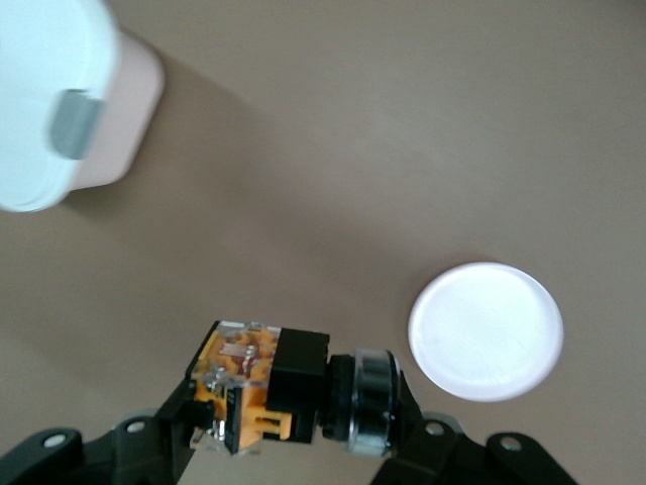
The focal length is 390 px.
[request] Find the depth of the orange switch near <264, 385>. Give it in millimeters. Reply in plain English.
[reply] It's about 116 mm away.
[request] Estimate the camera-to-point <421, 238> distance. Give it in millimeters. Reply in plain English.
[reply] The camera is 505 mm from point <421, 238>.
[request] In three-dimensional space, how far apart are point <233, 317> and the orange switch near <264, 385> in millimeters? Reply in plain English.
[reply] 460 mm
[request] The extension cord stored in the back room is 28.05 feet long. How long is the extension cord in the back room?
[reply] 28.05 feet
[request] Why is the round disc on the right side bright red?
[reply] The round disc on the right is actually white, not red.
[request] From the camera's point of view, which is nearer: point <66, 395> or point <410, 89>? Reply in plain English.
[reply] The nearer one is point <410, 89>.
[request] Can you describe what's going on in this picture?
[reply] A plain greyish-beige surface is seen from above, with a pale container with a grey tab in the top left corner and a round white disc on the right. Along the bottom, black gripper fingers appear to be holding an object with a clear and orange section, a black middle and a shiny ring at one end.
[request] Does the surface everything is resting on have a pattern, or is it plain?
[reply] It looks plain and smooth, with no printed pattern, just some soft shadows.
